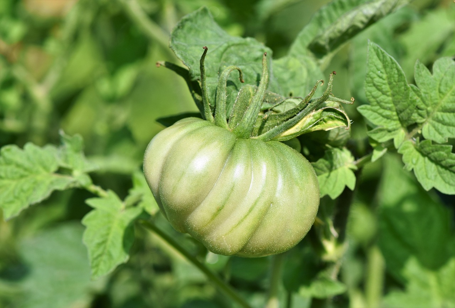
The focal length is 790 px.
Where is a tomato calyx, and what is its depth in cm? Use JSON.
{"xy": [256, 106], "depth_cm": 33.5}
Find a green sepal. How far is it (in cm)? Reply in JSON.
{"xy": [318, 121], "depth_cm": 34.2}
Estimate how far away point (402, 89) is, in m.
0.36
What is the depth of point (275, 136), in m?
0.34
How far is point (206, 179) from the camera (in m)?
0.32
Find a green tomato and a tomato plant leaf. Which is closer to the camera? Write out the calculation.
Green tomato: pixel (231, 188), depth ≈ 31.8 cm
Tomato plant leaf: pixel (217, 53), depth ≈ 37.1 cm
Comparison: 31.8 < 37.1
Closer: green tomato
